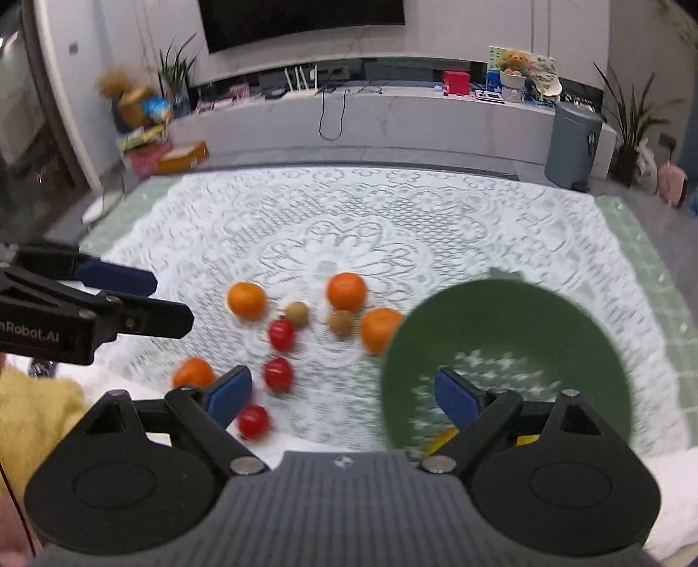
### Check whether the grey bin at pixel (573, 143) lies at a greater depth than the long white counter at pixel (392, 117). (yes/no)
No

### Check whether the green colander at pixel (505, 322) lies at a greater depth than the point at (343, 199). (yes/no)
No

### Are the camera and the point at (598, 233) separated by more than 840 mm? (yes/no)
No

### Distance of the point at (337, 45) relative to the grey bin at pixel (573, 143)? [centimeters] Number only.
136.4

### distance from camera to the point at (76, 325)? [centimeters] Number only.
8.7

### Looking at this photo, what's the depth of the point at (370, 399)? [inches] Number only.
11.0

